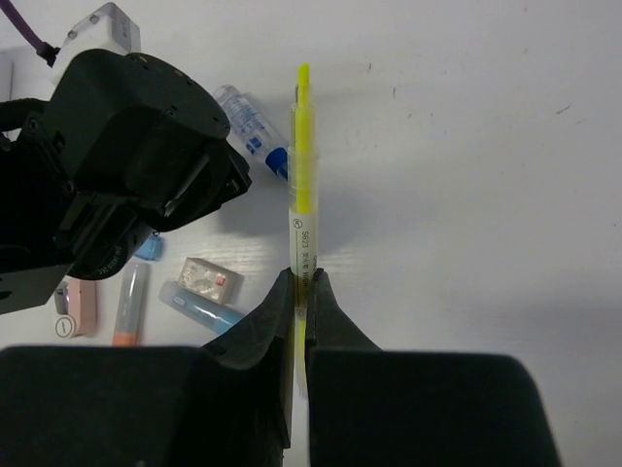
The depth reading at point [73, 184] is 6.4 in.
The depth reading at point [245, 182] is 12.4 in.
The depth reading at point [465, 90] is 13.8 in.
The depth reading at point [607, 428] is 11.6 in.
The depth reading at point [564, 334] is 12.2 in.
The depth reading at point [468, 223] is 13.3 in.
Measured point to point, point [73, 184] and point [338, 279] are 9.6 in apart.
